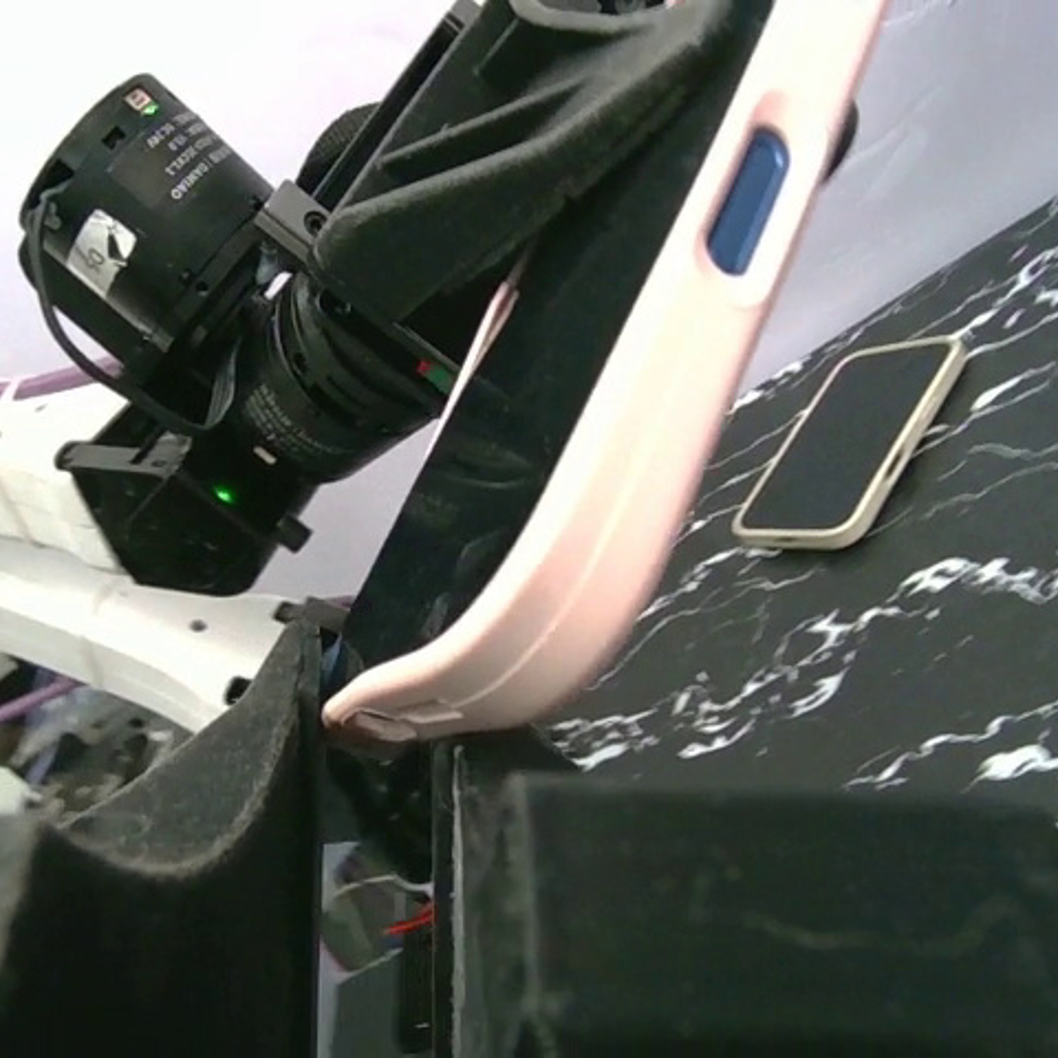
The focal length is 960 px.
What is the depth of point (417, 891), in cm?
47.0
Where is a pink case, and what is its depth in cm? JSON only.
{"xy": [519, 655], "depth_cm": 9.4}
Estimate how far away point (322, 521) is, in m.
0.719
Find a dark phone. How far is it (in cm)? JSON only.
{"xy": [812, 508], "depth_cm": 48.7}
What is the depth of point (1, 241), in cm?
59.8
